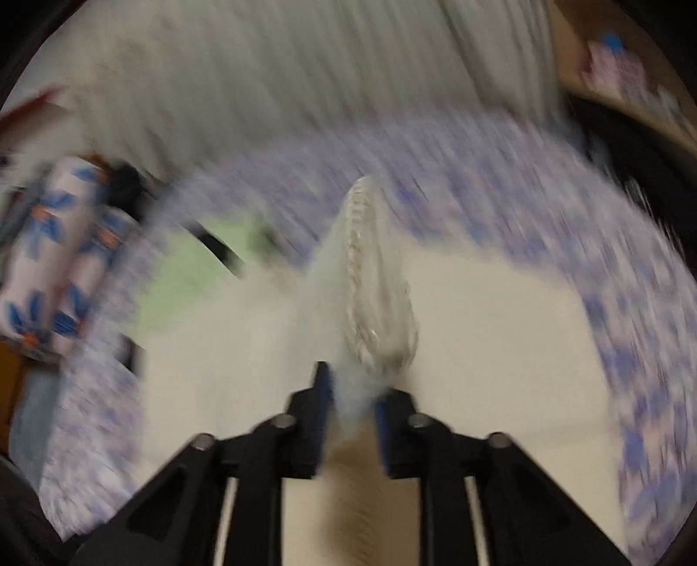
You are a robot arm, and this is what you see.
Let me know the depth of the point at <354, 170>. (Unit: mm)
573 mm
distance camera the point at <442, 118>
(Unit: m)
0.762 m
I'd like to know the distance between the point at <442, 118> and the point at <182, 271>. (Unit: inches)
37.3 in
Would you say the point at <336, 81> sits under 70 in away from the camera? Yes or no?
Yes
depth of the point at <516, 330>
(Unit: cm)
24.8 cm
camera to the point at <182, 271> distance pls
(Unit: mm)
412 mm
